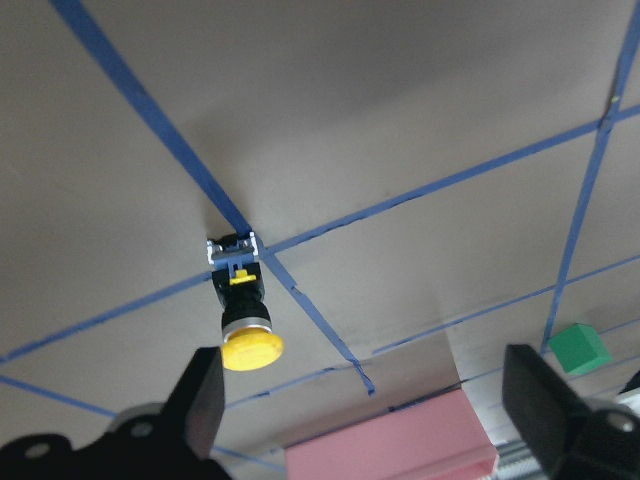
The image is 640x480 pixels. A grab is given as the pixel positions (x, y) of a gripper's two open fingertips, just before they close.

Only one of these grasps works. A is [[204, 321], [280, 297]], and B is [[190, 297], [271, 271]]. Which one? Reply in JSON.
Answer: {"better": "A", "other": "misses"}

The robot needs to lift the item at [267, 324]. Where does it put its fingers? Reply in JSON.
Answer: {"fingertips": [[206, 328], [287, 304]]}

